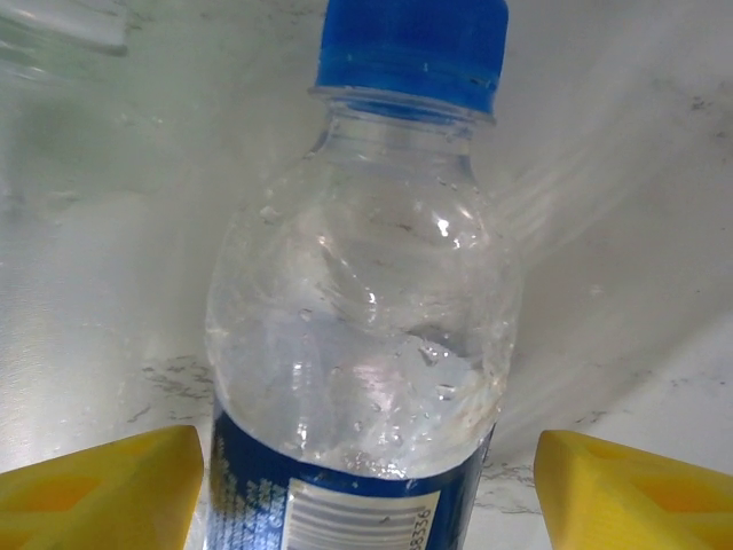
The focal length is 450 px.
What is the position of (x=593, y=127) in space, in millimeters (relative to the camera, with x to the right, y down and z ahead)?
(49, -33, 97)

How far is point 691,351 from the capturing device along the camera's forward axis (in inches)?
4.39

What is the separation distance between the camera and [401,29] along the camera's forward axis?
0.212 ft

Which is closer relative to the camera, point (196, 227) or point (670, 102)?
point (670, 102)

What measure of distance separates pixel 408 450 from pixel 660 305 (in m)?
0.08

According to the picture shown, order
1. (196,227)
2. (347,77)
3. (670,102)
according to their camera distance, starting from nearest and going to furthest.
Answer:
(347,77) < (670,102) < (196,227)

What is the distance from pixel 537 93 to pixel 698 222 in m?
0.05

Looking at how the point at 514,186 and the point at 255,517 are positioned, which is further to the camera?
the point at 514,186

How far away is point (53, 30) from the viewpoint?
10.3cm

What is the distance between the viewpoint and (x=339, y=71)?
0.07 m

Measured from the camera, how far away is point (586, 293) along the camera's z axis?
110 millimetres

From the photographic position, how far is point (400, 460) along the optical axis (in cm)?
6.8

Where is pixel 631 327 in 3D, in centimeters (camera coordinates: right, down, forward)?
(6.6, 1.2, 11.1)

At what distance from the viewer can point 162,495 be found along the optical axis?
78 mm

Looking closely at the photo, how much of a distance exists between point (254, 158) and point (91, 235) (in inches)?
2.05

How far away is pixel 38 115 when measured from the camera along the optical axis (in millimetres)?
111

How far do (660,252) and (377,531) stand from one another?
8.8cm
